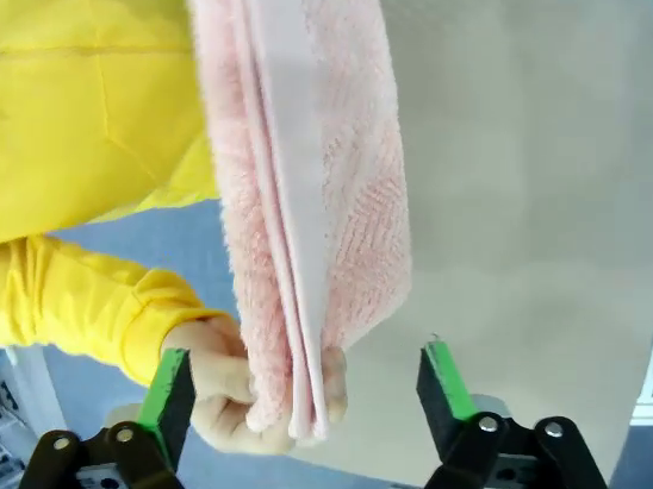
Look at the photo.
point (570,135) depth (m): 0.468
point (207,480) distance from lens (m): 2.242
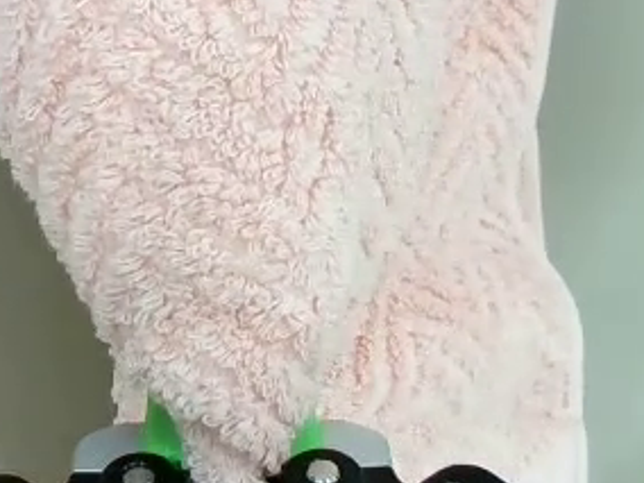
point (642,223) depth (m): 0.397
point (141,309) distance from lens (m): 0.110
